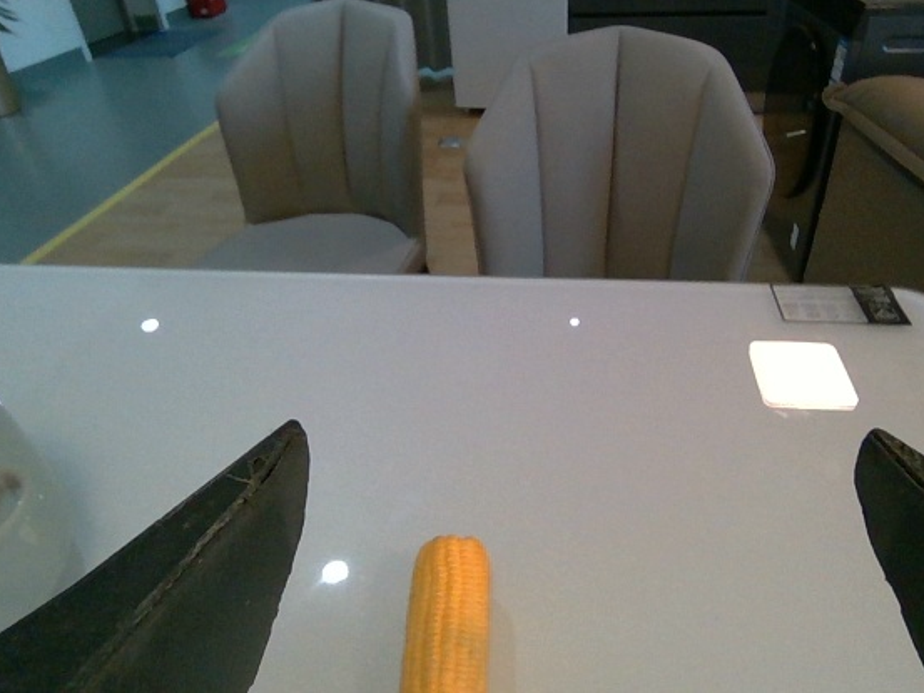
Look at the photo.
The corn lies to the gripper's left.
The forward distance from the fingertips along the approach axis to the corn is 14.7 cm.
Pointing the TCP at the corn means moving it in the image down.
